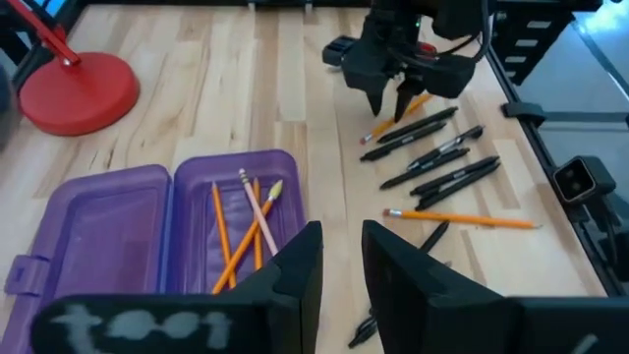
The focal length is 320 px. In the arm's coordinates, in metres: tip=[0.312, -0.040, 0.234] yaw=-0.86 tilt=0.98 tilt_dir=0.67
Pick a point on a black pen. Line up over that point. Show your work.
Black pen: at (446, 113)
Where the gripper would land: (313, 348)
Error right in the picture ~ 0.195 m
Error up in the picture ~ 0.307 m
Picture right, in the arm's axes = (cos(yaw), sin(yaw)) = (cos(-0.86), sin(-0.86)) = (0.652, -0.758)
Picture up, in the arm's axes = (-sin(yaw), cos(yaw)) = (0.758, 0.652)
Move = error right * picture right + error up * picture up = 0.195 * (0.652, -0.758) + 0.307 * (0.758, 0.652) = (0.360, 0.052) m
Goal = tip + move = (0.312, -0.040) + (0.360, 0.052) = (0.672, 0.012) m
Distance to move = sqrt(0.360**2 + 0.052**2) = 0.364 m
Lined up to begin with (within 0.02 m)? 0.364 >= 0.02, so no
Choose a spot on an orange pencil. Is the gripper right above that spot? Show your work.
Orange pencil: at (383, 127)
Where the gripper would land: (313, 348)
Error right in the picture ~ 0.099 m
Error up in the picture ~ 0.283 m
Picture right, in the arm's axes = (cos(yaw), sin(yaw)) = (cos(-0.86), sin(-0.86)) = (0.652, -0.758)
Picture up, in the arm's axes = (-sin(yaw), cos(yaw)) = (0.758, 0.652)
Move = error right * picture right + error up * picture up = 0.099 * (0.652, -0.758) + 0.283 * (0.758, 0.652) = (0.279, 0.109) m
Goal = tip + move = (0.312, -0.040) + (0.279, 0.109) = (0.591, 0.069) m
Distance to move = sqrt(0.279**2 + 0.109**2) = 0.300 m
Lined up (within 0.02 m)? 0.300 >= 0.02, so no
